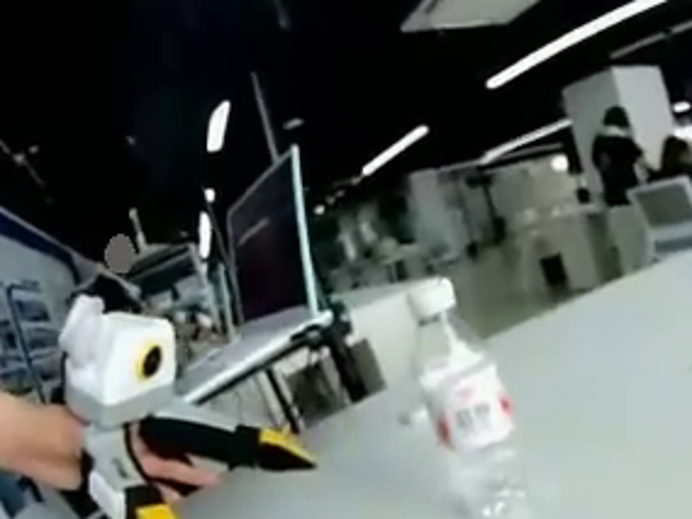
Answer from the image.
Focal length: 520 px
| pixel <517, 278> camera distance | 486 centimetres |
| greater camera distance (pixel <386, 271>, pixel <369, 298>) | Pixel <386, 271> |
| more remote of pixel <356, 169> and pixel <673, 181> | Pixel <356, 169> |
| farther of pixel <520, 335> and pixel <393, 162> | Pixel <393, 162> |
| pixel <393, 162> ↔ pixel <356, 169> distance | 39 centimetres |
